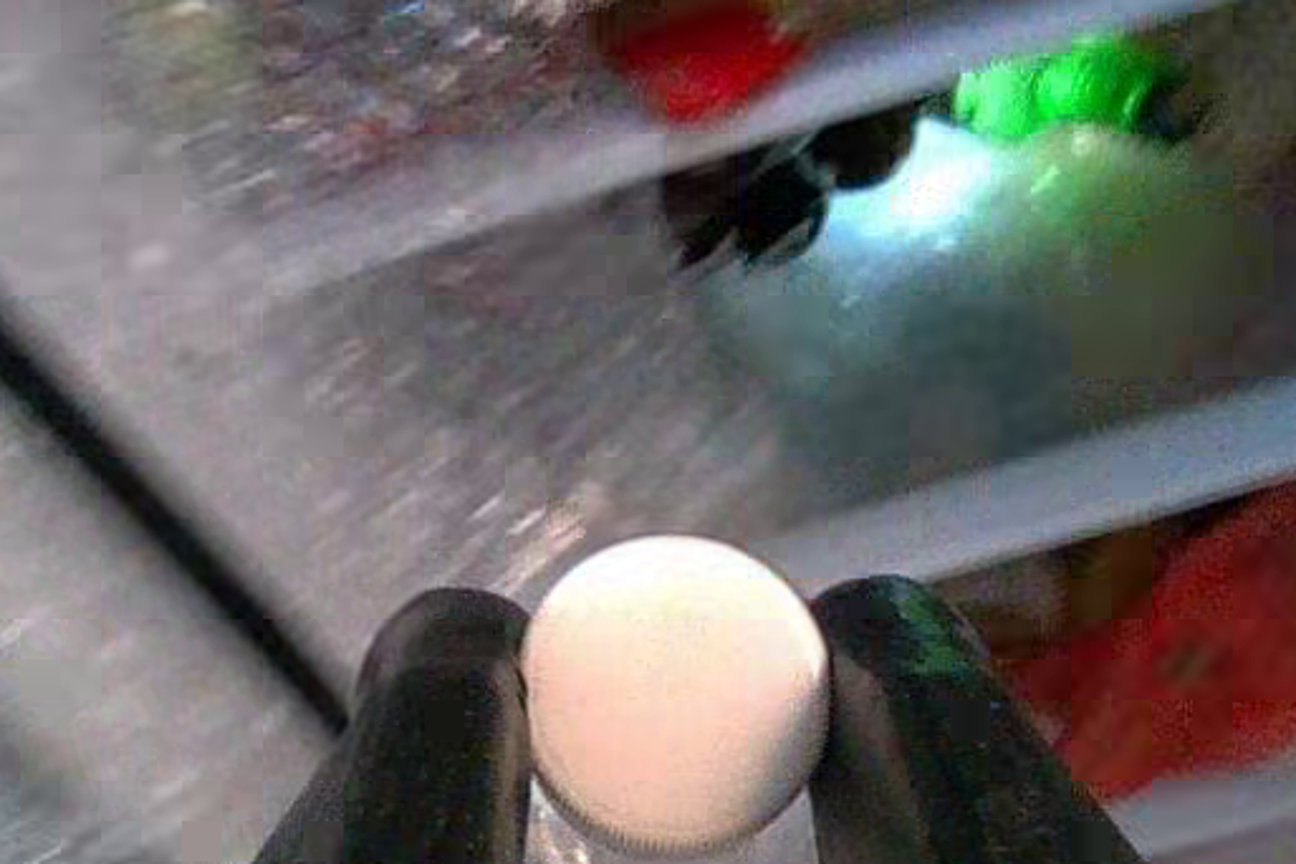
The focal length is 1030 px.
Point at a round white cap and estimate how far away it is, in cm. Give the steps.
Location: (675, 701)
Endpoints: (675, 536), (675, 852)
Span in pixels = 852 - 536 = 316 px
Real span ≈ 2.9 cm
Distance from the camera = focal length × real span / span in pixels = 1030 × 2.9 / 316 = 9.5 cm
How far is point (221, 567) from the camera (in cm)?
17.4
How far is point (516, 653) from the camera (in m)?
0.09
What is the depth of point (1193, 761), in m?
0.47
